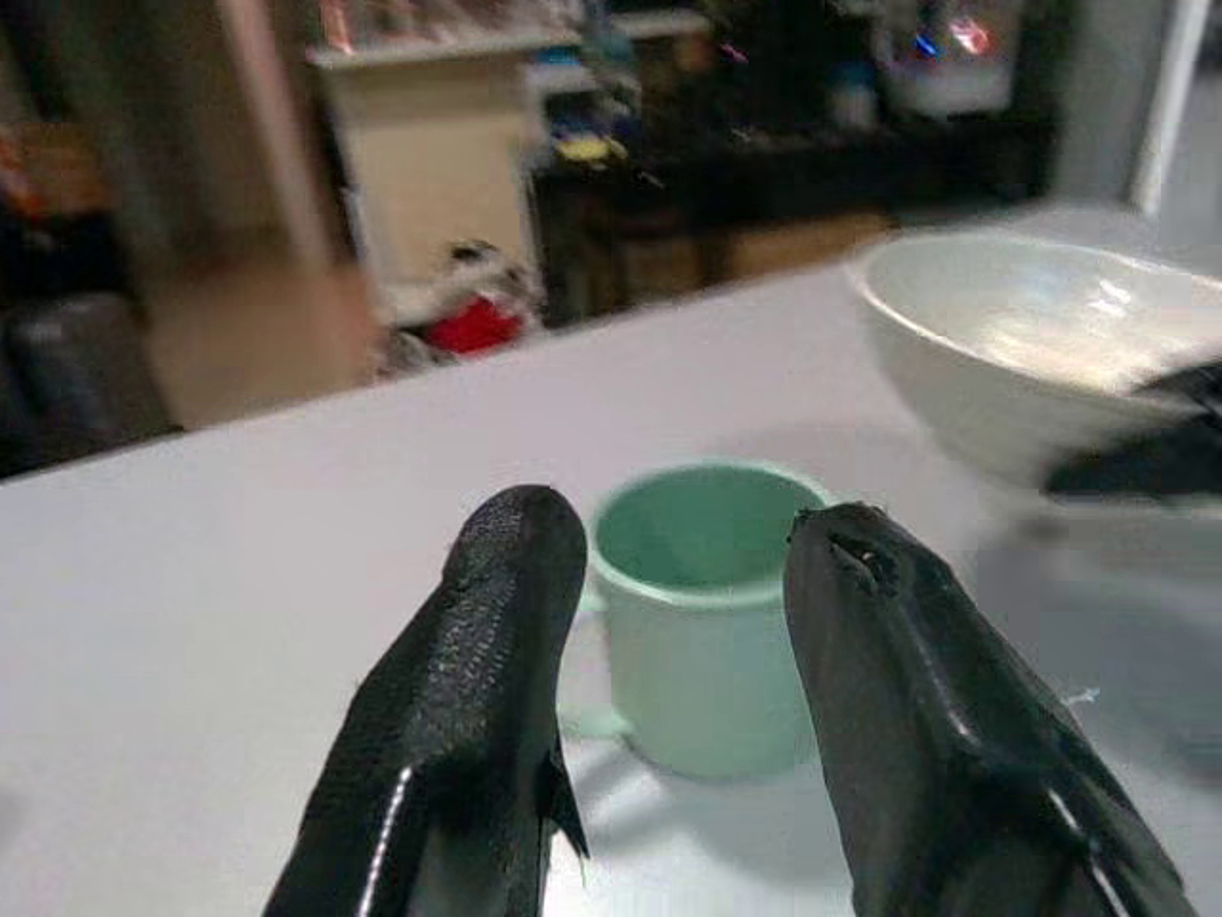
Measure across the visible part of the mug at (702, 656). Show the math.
True size ≈ 11.0 cm
Edge pixels: (694, 777), (715, 463)
Size in the image = sqrt((715 - 694)^2 + (777 - 463)^2) = 315 px
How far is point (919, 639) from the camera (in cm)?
6.6
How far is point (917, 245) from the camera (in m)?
0.35
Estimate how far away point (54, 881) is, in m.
0.26
